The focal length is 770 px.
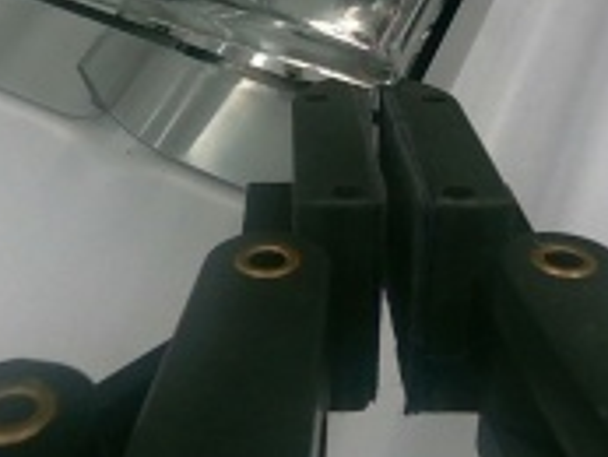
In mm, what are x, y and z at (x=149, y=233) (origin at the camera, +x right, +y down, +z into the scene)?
(-30, 1, 151)

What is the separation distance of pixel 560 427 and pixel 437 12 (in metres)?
0.059

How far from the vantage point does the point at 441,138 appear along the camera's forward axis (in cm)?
8.8

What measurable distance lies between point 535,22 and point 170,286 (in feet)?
0.317

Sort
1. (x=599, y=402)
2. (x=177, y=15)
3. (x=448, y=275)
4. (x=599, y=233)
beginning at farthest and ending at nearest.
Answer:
(x=599, y=233)
(x=177, y=15)
(x=448, y=275)
(x=599, y=402)

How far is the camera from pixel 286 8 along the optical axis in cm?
16.9

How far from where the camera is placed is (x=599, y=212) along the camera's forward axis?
0.145 metres

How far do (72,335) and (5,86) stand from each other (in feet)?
0.192

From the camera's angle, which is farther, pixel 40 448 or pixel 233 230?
pixel 233 230

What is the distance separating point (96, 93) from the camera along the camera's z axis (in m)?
0.143

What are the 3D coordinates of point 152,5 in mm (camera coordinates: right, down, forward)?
(-23, -35, 116)

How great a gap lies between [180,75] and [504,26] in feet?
0.261

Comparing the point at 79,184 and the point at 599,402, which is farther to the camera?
the point at 79,184

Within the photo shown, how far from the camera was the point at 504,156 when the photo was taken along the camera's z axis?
151 millimetres

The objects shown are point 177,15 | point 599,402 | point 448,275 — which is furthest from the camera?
point 177,15

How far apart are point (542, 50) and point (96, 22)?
9.5cm

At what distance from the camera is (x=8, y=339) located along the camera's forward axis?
0.144 metres

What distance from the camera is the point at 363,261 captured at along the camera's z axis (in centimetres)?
8.1

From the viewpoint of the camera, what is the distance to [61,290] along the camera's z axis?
0.147m

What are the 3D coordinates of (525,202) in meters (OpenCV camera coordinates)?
(0.043, -0.005, 0.147)

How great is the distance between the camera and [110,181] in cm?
15.7

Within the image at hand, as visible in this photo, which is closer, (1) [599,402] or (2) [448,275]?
(1) [599,402]

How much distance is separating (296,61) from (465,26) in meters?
0.077
